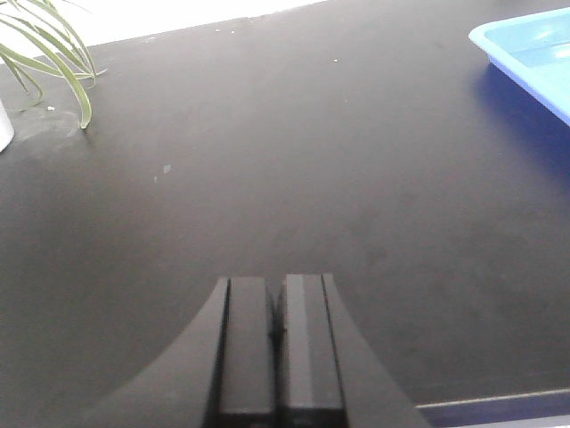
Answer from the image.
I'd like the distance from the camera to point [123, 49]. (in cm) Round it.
76 cm
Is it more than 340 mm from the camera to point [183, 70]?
yep
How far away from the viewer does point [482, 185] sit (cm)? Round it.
32 cm
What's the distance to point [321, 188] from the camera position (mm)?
351 mm
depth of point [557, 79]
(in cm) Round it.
42 cm
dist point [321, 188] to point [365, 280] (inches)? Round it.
4 in
